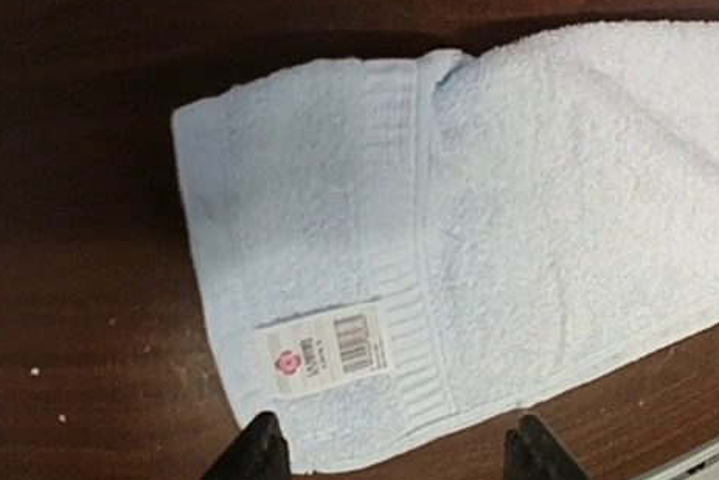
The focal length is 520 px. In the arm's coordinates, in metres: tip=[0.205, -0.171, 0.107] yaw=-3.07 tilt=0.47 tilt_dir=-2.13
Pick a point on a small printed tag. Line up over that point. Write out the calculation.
Small printed tag: at (322, 351)
Going straight down, the gripper lands at: (320, 301)
Offset right in the picture: about 0.000 m
Offset up in the picture: about -0.021 m
Picture right, in the arm's axes = (cos(yaw), sin(yaw)) = (cos(-3.07), sin(-3.07)) = (-0.997, -0.072)
Picture up, in the arm's axes = (-sin(yaw), cos(yaw)) = (0.072, -0.997)
Move = offset right * picture right + offset up * picture up = 0.000 * (-0.997, -0.072) + (-0.021) * (0.072, -0.997) = (-0.002, 0.021) m
New position = tip + move = (0.205, -0.171) + (-0.002, 0.021) = (0.203, -0.150) m
Distance to move = sqrt((-0.002)^2 + 0.021^2) = 0.021 m
Lined up before moving (within 0.02 m)? 0.021 >= 0.02, so no
